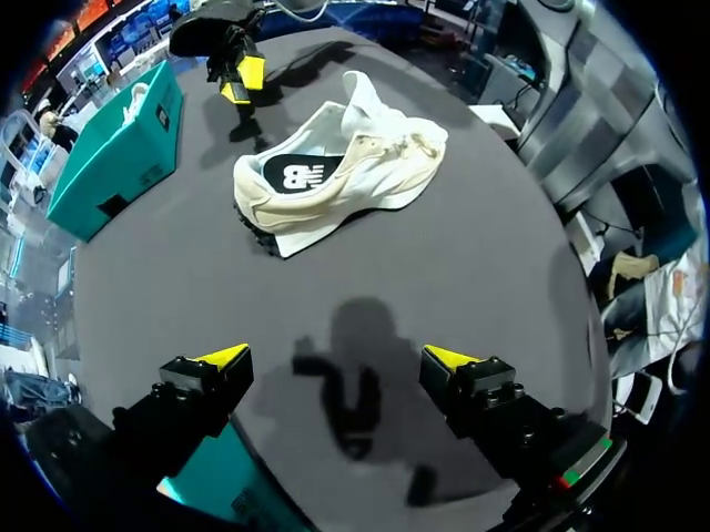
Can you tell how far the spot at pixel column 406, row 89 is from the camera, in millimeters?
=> The spot at pixel column 406, row 89 sits about 391 mm away.
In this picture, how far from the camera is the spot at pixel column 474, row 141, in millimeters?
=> The depth is 345 mm.
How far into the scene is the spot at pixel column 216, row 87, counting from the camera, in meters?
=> 0.408 m, roughly.
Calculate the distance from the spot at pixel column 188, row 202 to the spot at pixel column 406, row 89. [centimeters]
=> About 47.9 cm, straight-line.
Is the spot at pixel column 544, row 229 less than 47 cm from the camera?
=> Yes
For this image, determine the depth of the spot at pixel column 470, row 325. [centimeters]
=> 24.9 cm or so.
